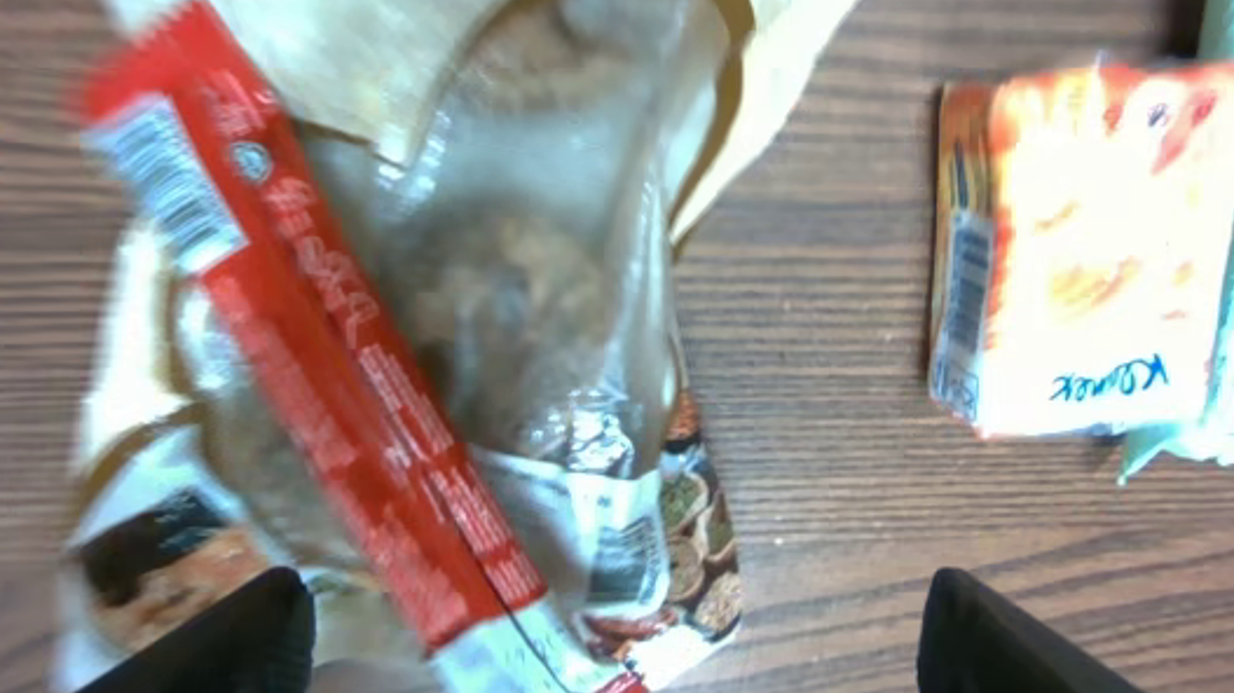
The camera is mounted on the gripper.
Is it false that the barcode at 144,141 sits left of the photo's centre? no
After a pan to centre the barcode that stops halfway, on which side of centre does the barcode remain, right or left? left
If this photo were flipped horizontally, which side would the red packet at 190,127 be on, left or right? right
